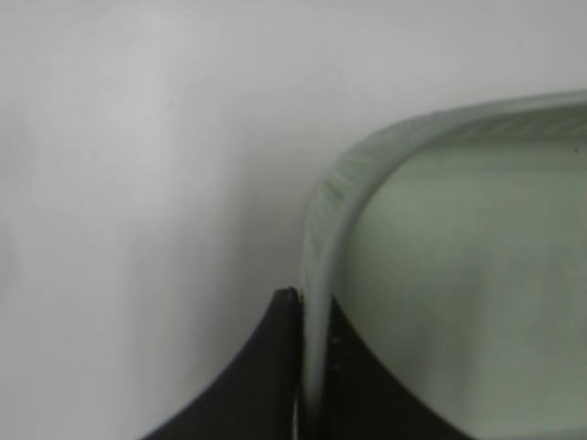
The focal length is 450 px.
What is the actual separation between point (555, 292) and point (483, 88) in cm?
10.3

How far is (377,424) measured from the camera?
2.53 inches

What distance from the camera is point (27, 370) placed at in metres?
0.208

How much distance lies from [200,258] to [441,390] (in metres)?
0.120

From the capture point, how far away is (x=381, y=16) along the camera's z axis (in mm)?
213

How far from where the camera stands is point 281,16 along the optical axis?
205mm

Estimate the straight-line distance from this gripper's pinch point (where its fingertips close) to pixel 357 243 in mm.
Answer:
61

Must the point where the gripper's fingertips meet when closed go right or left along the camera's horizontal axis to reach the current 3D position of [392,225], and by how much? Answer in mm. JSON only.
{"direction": "right", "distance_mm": 36}

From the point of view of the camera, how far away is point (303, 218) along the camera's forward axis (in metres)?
0.220

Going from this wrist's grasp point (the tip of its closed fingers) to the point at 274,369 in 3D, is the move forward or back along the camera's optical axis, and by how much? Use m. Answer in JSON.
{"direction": "back", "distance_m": 0.040}

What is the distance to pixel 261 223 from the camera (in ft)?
0.712

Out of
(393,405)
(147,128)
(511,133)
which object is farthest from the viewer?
(147,128)

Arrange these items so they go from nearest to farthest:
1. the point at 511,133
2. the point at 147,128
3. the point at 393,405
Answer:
the point at 393,405
the point at 511,133
the point at 147,128

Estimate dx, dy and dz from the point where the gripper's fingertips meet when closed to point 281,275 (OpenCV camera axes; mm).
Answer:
(-8, 3, 102)

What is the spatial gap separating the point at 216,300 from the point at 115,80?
11.0cm

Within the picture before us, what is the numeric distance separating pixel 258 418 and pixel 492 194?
0.480 feet

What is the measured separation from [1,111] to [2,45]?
0.027 m

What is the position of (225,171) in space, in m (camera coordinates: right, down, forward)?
(-0.032, -0.015, 0.210)

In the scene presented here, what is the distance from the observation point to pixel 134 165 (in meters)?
0.203

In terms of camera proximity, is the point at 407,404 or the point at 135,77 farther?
the point at 135,77

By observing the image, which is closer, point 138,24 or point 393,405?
point 393,405

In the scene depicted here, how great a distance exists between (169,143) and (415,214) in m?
0.112

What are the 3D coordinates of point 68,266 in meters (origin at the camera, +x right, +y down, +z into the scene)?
(-0.101, 0.028, 0.204)

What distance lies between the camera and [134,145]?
7.93 inches

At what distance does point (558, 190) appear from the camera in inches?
7.27

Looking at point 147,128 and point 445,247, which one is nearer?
point 445,247

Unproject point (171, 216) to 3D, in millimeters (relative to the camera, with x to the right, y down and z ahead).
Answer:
(-57, 5, 209)
